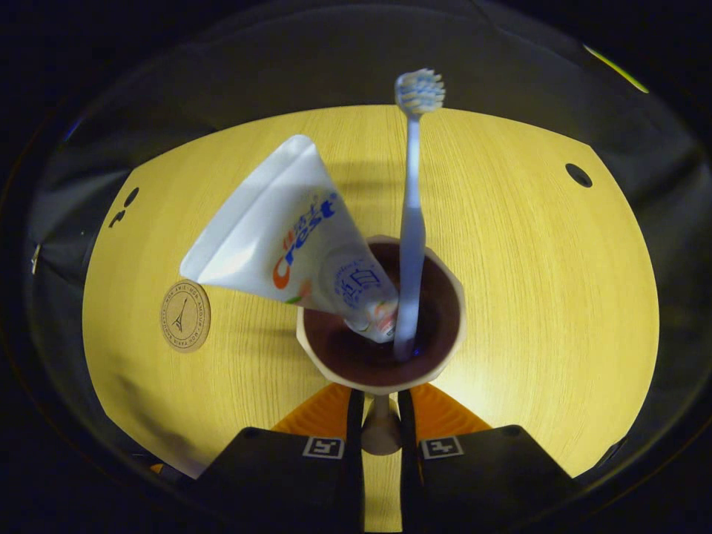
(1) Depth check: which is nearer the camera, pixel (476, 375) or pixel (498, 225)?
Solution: pixel (476, 375)
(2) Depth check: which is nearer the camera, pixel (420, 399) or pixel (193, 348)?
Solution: pixel (420, 399)
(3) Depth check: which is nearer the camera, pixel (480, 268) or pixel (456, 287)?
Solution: pixel (456, 287)
